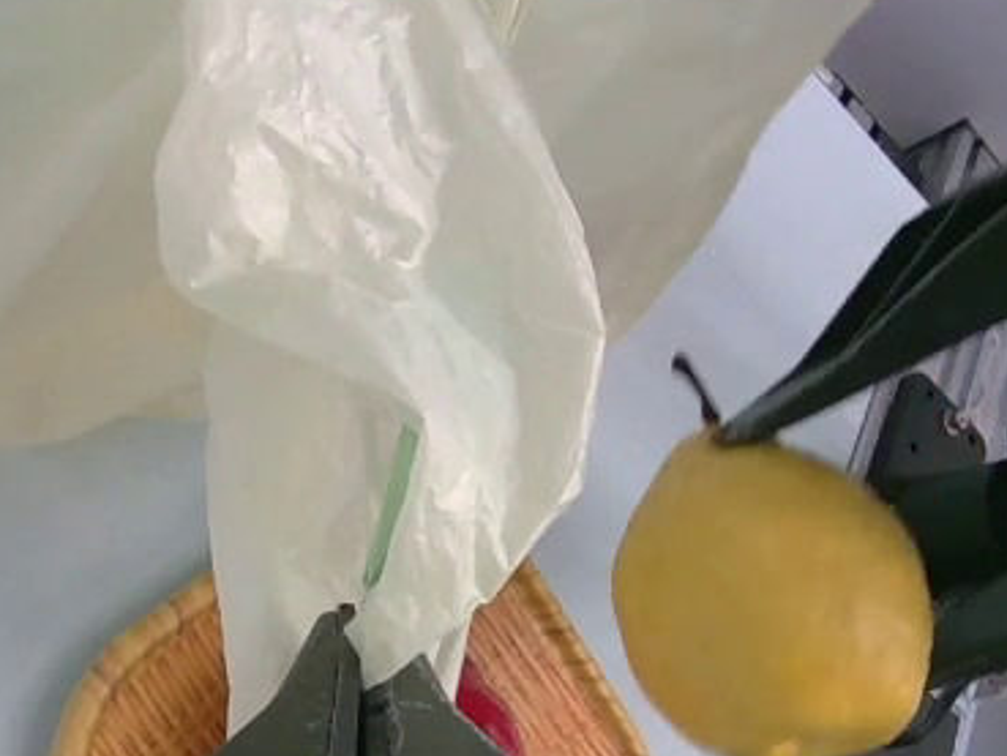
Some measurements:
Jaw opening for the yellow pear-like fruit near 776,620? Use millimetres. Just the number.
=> 74
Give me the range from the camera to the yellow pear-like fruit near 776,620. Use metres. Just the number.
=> 0.235
